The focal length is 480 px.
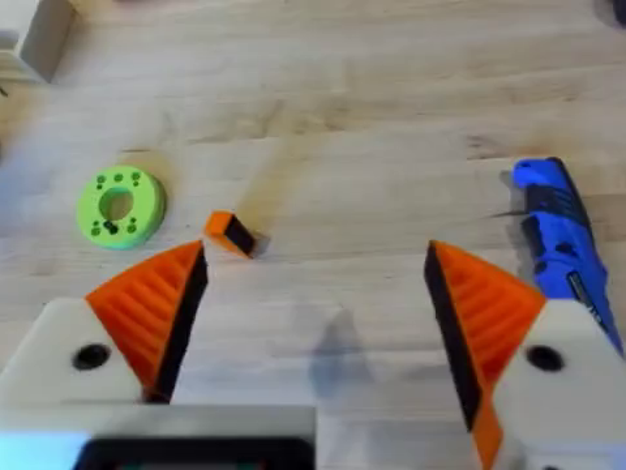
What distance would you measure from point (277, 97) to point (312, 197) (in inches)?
4.98

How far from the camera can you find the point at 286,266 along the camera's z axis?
0.465 m

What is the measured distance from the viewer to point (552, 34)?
1.648 feet

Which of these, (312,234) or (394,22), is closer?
(312,234)

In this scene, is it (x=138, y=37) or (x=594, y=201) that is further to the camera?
(x=138, y=37)

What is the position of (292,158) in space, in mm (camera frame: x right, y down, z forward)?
(-21, -80, 498)

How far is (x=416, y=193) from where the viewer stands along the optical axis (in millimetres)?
471

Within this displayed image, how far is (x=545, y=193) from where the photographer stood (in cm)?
42.0

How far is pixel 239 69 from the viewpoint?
0.538m

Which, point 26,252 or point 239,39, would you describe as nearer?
point 26,252

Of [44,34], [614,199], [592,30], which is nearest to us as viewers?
[614,199]

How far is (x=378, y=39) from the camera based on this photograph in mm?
527

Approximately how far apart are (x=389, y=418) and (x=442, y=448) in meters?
0.049

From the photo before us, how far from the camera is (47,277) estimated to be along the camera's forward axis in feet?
1.618

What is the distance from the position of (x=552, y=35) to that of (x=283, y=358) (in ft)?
1.415

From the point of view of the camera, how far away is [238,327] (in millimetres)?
455

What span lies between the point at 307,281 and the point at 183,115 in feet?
0.779

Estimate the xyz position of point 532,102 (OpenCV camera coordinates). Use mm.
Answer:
(222, -134, 483)

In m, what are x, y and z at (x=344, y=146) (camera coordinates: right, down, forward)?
(0.033, -0.092, 0.495)

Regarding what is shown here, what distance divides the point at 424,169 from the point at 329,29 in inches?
7.95

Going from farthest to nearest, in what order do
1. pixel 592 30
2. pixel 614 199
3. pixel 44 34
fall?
pixel 44 34 → pixel 592 30 → pixel 614 199

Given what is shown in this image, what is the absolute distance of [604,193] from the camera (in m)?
0.449

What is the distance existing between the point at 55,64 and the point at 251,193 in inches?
12.15
